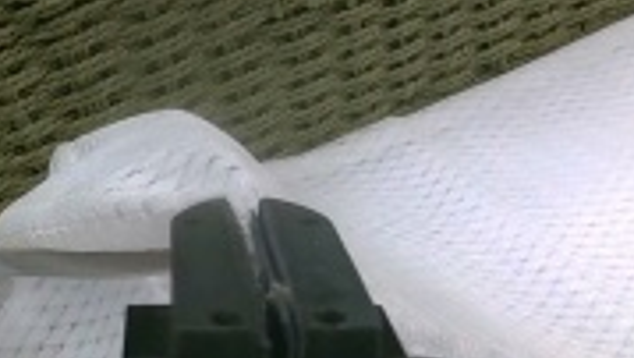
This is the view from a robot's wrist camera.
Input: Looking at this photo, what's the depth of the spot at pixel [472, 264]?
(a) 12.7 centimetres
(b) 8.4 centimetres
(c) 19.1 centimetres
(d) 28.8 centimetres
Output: d
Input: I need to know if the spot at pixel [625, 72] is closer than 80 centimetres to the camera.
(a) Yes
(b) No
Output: a
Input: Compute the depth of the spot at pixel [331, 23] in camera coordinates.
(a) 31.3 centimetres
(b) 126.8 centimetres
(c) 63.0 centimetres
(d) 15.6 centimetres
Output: a
